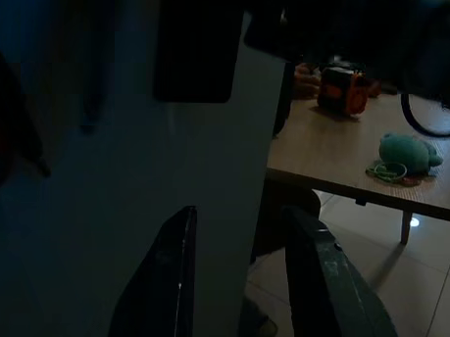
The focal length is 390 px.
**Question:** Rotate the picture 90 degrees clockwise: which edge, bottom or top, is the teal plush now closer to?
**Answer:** bottom

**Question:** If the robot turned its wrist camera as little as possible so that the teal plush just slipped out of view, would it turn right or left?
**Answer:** left

